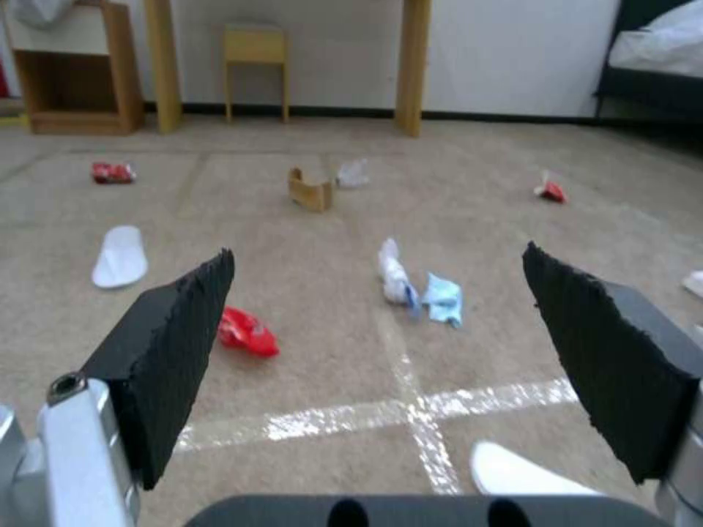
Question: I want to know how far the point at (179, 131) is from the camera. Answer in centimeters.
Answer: About 186.0 centimeters from the camera.

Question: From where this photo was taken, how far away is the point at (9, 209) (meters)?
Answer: The point at (9, 209) sits about 1.059 meters away.

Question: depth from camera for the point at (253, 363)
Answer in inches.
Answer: I'd estimate 25.4 inches.

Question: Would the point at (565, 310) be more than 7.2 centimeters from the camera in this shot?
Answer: Yes.

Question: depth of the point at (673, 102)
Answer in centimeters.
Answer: It's about 222.0 centimeters away.

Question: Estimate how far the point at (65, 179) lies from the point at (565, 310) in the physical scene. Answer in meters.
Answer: Close to 1.610 meters.

